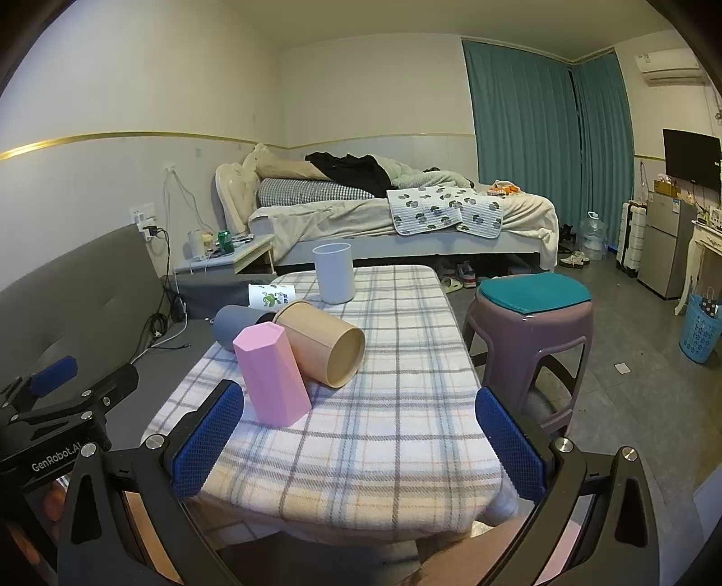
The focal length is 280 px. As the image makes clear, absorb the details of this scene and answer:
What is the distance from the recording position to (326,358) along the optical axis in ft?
0.91

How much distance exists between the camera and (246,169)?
67.07 inches

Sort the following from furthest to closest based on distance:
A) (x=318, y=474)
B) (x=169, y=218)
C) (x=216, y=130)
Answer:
(x=216, y=130) > (x=169, y=218) > (x=318, y=474)

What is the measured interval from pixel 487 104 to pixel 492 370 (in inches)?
124.09

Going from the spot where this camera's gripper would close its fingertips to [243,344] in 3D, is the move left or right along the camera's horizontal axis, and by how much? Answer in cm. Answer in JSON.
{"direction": "left", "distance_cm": 10.9}

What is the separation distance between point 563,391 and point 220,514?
3.617ft

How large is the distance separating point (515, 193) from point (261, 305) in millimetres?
1900

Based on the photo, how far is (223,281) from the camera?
0.94 metres

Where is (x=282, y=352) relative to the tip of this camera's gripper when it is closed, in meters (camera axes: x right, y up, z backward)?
(-0.073, -0.009, -0.118)

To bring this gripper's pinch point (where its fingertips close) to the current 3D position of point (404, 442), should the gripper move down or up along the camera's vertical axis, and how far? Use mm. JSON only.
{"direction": "down", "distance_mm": 93}

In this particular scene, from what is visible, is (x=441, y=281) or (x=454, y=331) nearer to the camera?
(x=454, y=331)

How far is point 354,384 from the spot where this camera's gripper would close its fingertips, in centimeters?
19.5

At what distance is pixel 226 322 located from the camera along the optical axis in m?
0.36

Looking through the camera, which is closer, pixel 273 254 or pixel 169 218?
pixel 169 218

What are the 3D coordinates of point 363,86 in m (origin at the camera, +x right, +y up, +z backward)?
(0.028, 2.348, -2.346)

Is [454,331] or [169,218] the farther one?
[169,218]

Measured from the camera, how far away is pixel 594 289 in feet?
4.94

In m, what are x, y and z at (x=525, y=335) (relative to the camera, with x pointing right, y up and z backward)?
(0.338, -0.067, -0.497)

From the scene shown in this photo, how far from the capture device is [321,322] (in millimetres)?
303

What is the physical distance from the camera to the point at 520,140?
2426 millimetres

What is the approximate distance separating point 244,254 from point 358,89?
244.6 cm

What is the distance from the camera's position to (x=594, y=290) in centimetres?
149.3

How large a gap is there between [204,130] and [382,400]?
1845mm

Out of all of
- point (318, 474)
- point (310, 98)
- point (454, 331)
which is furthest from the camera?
point (310, 98)

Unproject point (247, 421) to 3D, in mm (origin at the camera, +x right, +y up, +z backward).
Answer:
(-125, -130, -267)

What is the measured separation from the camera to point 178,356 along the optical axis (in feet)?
2.40

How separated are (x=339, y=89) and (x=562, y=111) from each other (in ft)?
8.96
